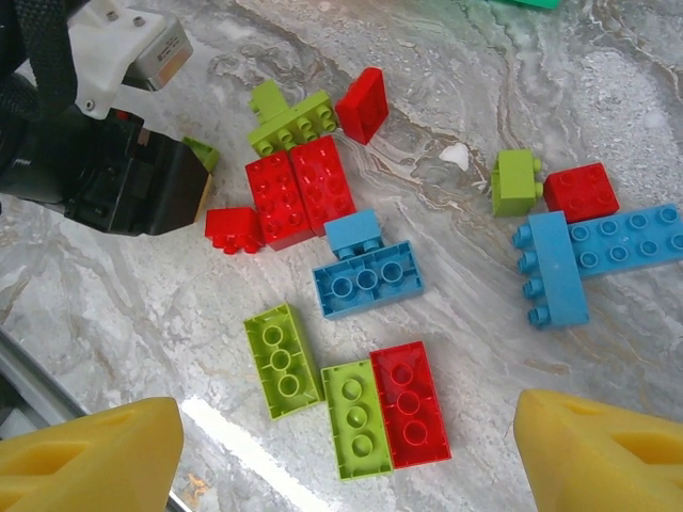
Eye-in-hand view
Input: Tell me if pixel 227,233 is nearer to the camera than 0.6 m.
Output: yep
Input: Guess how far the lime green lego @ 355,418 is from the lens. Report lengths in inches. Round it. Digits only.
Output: 10
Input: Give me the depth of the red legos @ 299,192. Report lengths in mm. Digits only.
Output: 286
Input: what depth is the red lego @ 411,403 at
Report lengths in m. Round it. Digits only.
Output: 0.24
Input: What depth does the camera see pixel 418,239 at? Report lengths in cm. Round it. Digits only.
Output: 28
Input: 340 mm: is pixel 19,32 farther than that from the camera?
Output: nope
